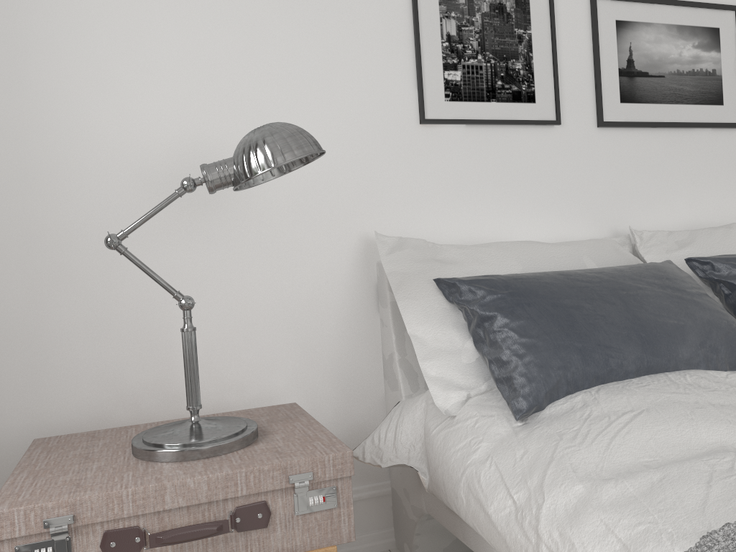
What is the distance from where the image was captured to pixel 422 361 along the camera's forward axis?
165 cm

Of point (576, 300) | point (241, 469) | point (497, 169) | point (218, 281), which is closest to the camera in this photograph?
point (241, 469)

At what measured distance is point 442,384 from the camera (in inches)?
63.0

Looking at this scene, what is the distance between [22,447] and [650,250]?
2.05 metres

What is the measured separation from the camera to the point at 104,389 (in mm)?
1783

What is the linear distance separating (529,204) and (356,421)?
96cm

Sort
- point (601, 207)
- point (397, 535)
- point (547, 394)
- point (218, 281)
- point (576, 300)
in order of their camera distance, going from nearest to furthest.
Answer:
point (547, 394)
point (576, 300)
point (218, 281)
point (397, 535)
point (601, 207)

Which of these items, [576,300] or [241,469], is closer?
[241,469]

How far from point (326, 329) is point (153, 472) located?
0.86 m

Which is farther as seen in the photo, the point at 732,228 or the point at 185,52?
the point at 732,228

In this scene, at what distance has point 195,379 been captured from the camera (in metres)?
1.39

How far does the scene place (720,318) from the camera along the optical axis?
1.69 meters

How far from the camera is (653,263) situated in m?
1.91

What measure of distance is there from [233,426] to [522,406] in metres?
0.64

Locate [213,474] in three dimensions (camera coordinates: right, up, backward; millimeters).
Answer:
(-286, -369, -1182)

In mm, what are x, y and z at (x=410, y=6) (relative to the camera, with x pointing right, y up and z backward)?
(138, 882, -2088)

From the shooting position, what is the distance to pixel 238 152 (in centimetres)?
138

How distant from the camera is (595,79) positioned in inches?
91.6

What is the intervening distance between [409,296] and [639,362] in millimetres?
612

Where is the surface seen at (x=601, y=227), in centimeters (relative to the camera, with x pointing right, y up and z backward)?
(86, 18, -234)

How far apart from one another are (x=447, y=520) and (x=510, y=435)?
39 centimetres

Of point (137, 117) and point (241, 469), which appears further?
point (137, 117)

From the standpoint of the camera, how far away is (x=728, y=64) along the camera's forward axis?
2536mm
